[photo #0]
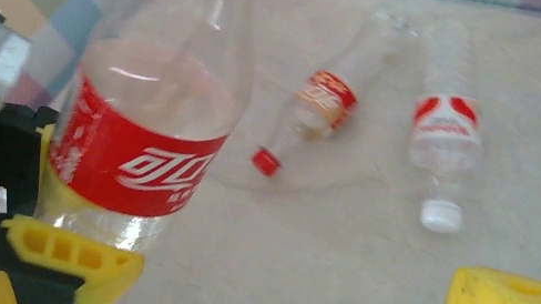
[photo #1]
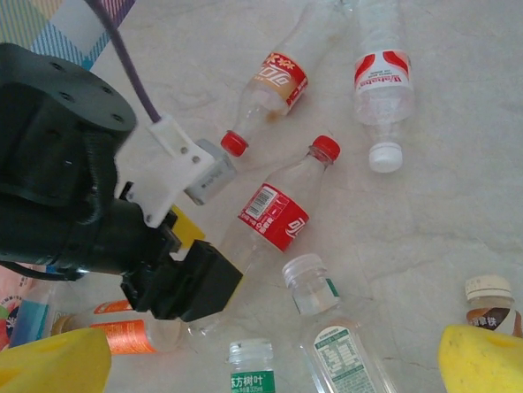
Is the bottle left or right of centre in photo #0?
left
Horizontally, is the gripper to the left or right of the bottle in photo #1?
left
